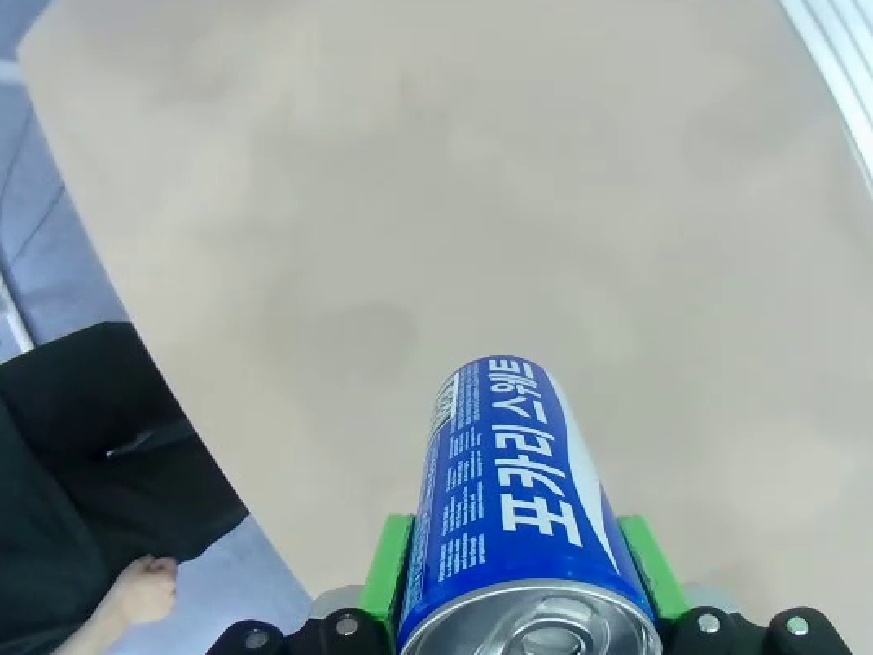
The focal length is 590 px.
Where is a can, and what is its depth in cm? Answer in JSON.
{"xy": [528, 637], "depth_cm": 10.1}
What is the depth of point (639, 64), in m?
0.36
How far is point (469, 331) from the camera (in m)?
0.44
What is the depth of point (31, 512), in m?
0.56
